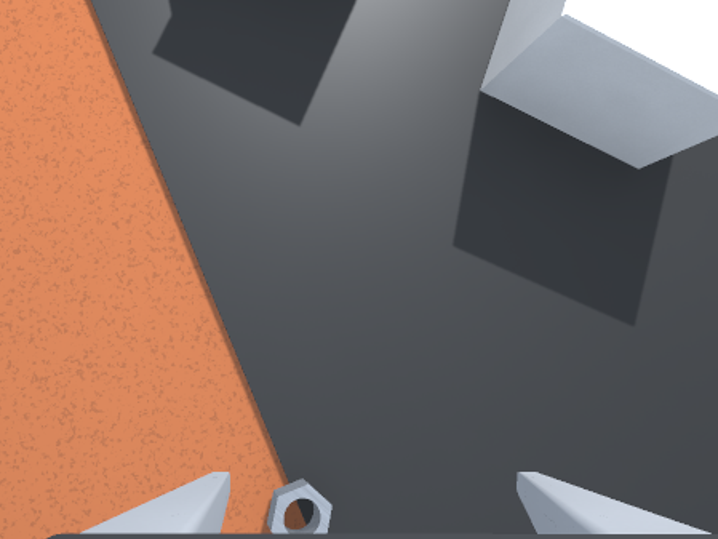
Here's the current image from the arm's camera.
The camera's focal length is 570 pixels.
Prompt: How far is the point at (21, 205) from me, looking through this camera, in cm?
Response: about 15.9 cm

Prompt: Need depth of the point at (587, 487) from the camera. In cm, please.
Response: about 19.7 cm

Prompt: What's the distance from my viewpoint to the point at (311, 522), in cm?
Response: about 16.7 cm

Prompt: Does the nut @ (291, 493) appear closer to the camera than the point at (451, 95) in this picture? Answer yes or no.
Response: yes

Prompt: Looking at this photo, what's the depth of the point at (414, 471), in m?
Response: about 0.180 m

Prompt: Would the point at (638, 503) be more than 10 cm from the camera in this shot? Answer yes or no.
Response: yes

